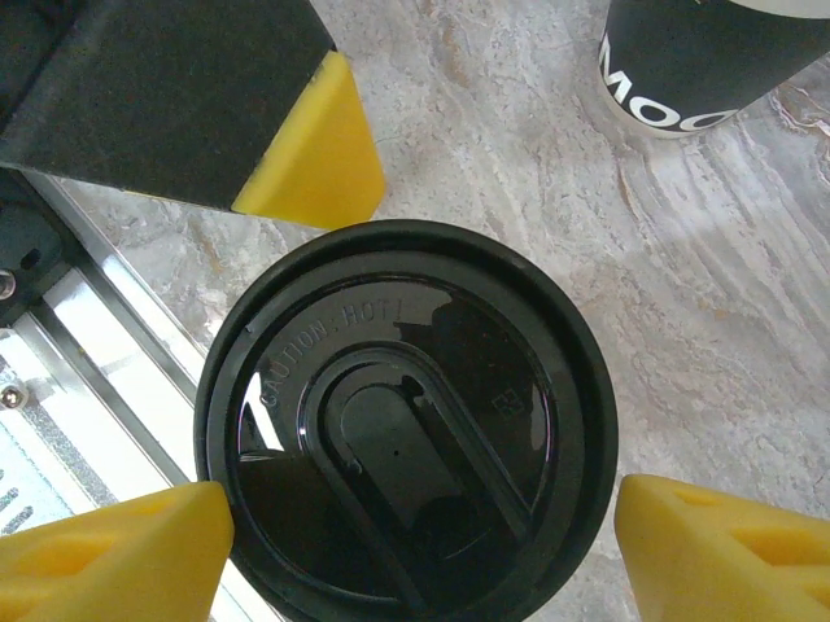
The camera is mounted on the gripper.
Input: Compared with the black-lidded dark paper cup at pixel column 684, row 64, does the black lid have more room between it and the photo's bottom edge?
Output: No.
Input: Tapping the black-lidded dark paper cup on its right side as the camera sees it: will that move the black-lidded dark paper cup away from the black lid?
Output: No.
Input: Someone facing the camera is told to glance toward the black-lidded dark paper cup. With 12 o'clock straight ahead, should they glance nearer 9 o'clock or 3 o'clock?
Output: 9 o'clock.
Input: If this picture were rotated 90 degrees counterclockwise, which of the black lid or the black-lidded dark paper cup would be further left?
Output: The black-lidded dark paper cup.
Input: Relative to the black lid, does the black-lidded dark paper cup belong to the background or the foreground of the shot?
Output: The background.
